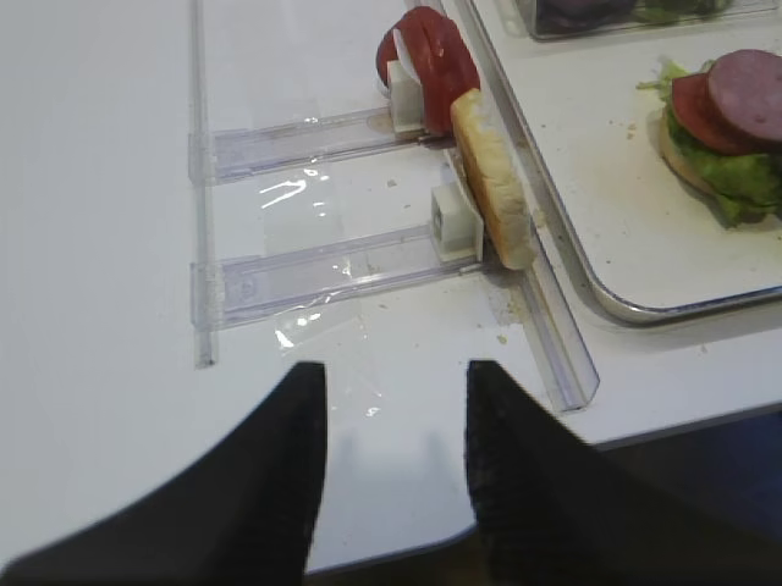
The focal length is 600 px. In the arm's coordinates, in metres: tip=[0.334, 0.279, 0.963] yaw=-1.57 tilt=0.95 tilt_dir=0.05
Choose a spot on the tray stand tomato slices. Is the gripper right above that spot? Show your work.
Tray stand tomato slices: at (428, 55)
Where the gripper would land: (416, 535)
Error right in the image: about 0.015 m
Error up in the image: about 0.237 m
Image right, in the arm's axes = (cos(yaw), sin(yaw)) = (cos(-1.57), sin(-1.57)) = (0.001, -1.000)
Image up, in the arm's axes = (-sin(yaw), cos(yaw)) = (1.000, 0.001)
Move = error right * image right + error up * image up = 0.015 * (0.001, -1.000) + 0.237 * (1.000, 0.001) = (0.237, -0.015) m
Goal = tip + move = (0.334, 0.279) + (0.237, -0.015) = (0.571, 0.264) m
Length of the move = sqrt(0.237^2 + (-0.015)^2) = 0.237 m
Lined up (within 0.02 m)? 0.237 >= 0.02, so no
